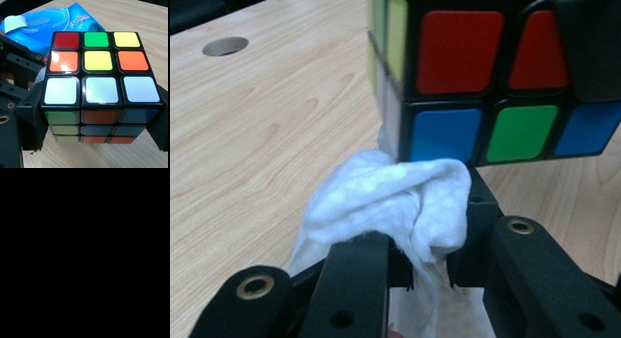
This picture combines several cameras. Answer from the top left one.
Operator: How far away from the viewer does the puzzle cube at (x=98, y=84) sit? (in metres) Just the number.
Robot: 0.076
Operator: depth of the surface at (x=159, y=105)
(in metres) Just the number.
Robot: 0.071
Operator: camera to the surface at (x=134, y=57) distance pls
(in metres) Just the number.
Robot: 0.085
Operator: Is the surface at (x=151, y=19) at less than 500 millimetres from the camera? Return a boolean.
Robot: True
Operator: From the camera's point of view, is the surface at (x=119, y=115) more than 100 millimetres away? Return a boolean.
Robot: False
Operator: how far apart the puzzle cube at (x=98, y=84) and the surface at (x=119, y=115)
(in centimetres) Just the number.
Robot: 1.9
